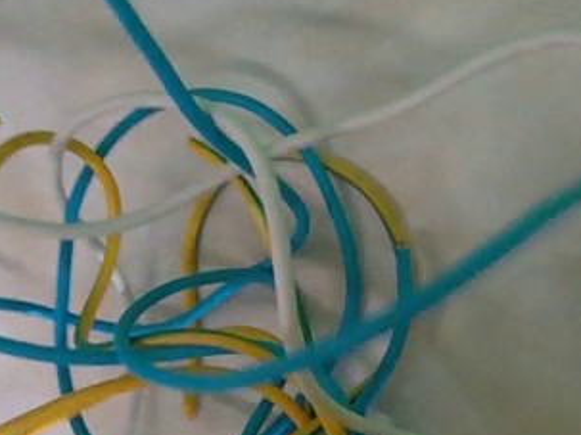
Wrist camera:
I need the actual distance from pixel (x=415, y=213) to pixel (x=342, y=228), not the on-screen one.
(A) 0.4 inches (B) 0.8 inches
A
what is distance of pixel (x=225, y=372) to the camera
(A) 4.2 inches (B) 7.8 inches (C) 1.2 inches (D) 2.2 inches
A
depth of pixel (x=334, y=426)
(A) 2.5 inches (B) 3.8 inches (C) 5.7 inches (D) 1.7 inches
B
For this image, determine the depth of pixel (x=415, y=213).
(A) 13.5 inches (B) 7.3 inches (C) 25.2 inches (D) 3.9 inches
D
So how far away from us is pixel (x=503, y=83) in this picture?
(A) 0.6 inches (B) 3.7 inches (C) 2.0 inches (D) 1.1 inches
B
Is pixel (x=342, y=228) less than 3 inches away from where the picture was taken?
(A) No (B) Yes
A
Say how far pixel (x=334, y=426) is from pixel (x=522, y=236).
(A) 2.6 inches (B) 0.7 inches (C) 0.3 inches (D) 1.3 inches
D
